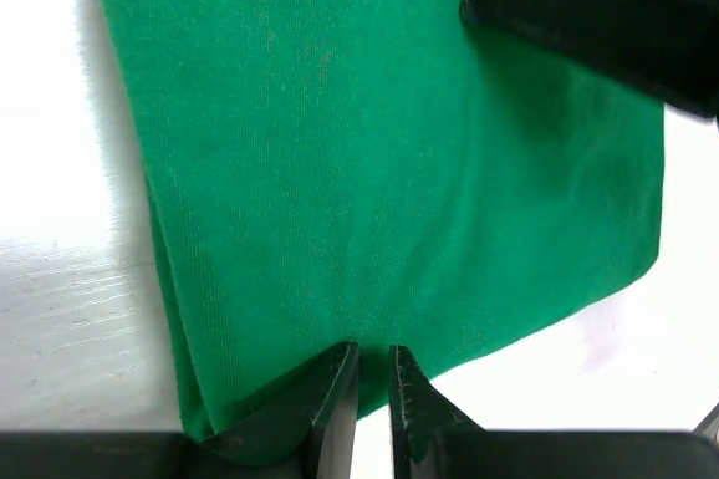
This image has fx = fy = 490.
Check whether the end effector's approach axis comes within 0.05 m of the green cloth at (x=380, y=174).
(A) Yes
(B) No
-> A
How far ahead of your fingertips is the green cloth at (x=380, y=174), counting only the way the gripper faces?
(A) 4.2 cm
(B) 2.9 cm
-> A
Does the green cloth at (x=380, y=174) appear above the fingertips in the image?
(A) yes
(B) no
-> A
